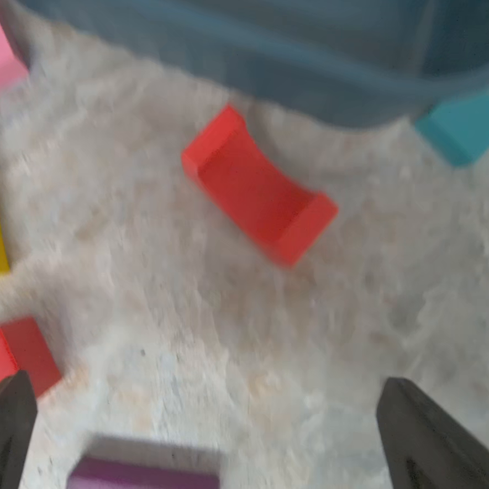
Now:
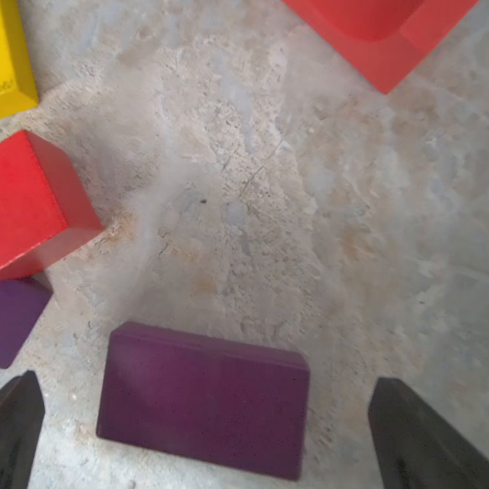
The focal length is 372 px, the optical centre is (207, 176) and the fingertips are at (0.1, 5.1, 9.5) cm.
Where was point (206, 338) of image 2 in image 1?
[145, 469]
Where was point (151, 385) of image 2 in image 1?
out of view
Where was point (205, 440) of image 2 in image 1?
out of view
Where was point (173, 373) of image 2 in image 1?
out of view
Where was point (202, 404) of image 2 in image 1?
out of view
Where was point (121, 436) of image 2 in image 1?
out of view
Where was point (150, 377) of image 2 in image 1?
out of view
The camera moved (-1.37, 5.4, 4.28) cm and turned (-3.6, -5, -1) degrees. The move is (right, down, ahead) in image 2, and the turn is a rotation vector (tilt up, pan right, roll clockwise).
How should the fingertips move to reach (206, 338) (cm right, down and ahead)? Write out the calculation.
Same point in image 1: (145, 469)
Lens distortion: small, but non-square pixels can throw off triangulation
Depth ~ 11.8 cm
Right of the camera ~ 0.0 cm
Down from the camera ~ 4.8 cm
From the fingertips = (right, down, depth) - fingertips = (0.0, 4.8, 11.8) - (0.1, 5.1, 9.5) = (-0.1, -0.3, 2.3) cm
Would the fingertips close on that exact spot? no
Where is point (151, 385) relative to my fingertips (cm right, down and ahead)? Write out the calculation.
Same point in image 1: out of view, so can't triangulate
Depth ~ 10.3 cm
Right of the camera ~ -1.5 cm
Down from the camera ~ 5.4 cm
From the fingertips = (right, down, depth) - fingertips = (-1.5, 5.4, 10.3) - (0.1, 5.1, 9.5) = (-1.6, 0.3, 0.8) cm
Would the fingertips close on that exact spot? maybe
